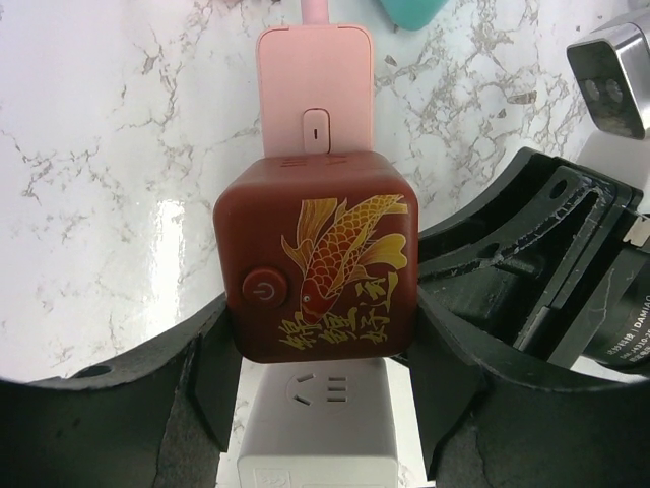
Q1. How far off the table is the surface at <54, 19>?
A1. 0.0 in

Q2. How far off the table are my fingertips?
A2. 4.5 in

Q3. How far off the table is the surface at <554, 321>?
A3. 5.3 in

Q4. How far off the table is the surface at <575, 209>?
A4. 5.6 in

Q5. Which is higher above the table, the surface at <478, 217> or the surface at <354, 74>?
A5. The surface at <354, 74>

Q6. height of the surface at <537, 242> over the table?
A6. 5.2 in

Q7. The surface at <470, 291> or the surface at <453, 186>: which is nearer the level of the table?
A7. The surface at <453, 186>

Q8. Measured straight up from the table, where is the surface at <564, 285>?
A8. 5.5 in

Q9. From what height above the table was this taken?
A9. 10.1 in

